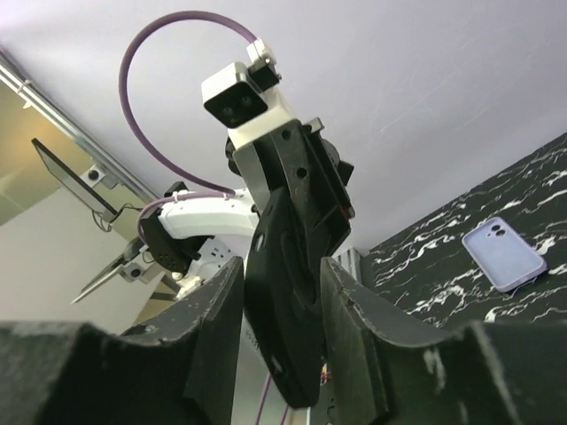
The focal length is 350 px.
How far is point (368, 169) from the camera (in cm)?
78.8
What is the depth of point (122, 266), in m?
0.863
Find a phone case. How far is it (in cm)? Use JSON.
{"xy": [508, 261], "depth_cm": 53.9}
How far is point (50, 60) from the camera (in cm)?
74.5
